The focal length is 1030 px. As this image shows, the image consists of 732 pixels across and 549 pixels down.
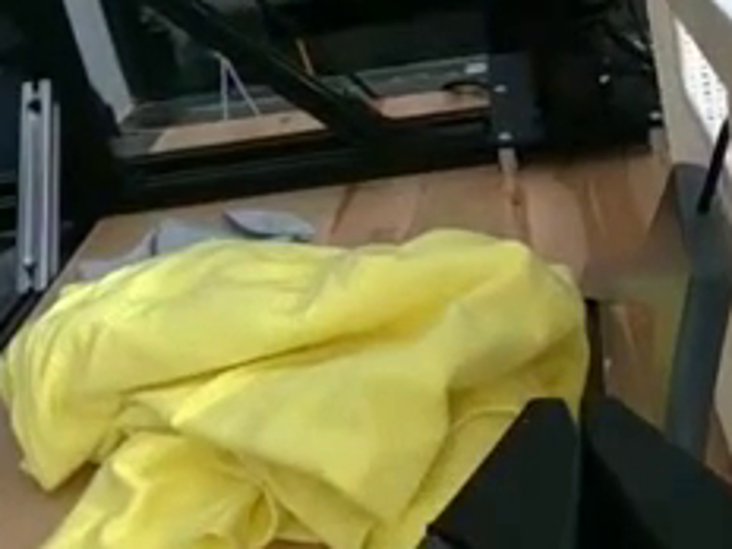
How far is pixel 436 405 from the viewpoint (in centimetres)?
38.1

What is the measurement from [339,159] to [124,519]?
1.288 feet

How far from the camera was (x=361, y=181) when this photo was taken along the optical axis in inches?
30.30

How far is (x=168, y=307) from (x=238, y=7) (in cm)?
71.9

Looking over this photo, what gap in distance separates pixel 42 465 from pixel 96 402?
1.60 inches

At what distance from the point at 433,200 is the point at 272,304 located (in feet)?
0.916

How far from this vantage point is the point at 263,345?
450mm

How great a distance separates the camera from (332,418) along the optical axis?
1.267 ft

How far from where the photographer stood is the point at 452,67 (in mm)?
926

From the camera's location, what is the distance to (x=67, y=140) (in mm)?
761

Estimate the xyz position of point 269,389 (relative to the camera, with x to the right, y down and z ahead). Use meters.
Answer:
(-0.037, 0.046, 0.422)

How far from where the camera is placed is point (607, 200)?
66.4cm

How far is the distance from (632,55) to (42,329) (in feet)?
1.435

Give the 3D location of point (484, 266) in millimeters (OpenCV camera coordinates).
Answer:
(50, -3, 426)

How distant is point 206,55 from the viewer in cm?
78.1

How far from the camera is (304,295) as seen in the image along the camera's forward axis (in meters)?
0.457

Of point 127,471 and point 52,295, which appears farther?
point 52,295

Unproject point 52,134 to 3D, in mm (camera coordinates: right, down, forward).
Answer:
(-214, -98, 736)

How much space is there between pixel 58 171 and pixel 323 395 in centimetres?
42.4
